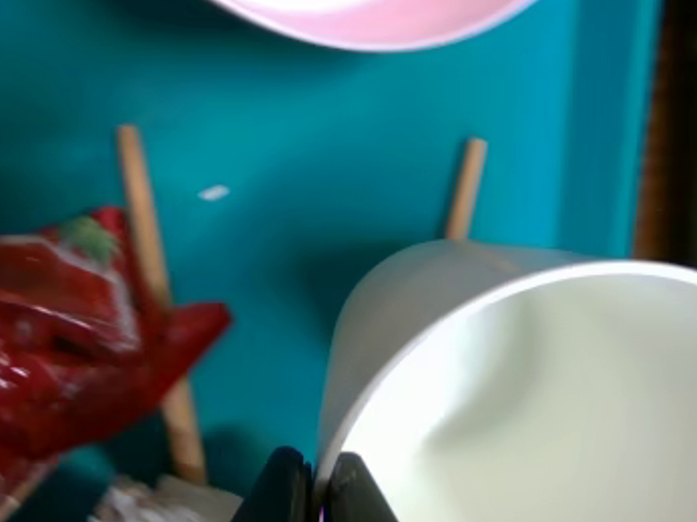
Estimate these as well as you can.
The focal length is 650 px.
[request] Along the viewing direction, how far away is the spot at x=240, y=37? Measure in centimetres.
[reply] 15.2 cm.
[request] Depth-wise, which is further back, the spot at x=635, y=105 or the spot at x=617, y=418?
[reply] The spot at x=635, y=105.
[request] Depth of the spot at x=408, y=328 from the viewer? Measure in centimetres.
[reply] 9.2 cm.
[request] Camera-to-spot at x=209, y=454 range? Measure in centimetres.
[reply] 17.0 cm.
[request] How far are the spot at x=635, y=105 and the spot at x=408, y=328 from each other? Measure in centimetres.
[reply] 12.9 cm.
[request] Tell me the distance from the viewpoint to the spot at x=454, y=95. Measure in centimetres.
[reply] 17.7 cm.
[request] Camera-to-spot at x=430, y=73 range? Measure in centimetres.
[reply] 17.3 cm.
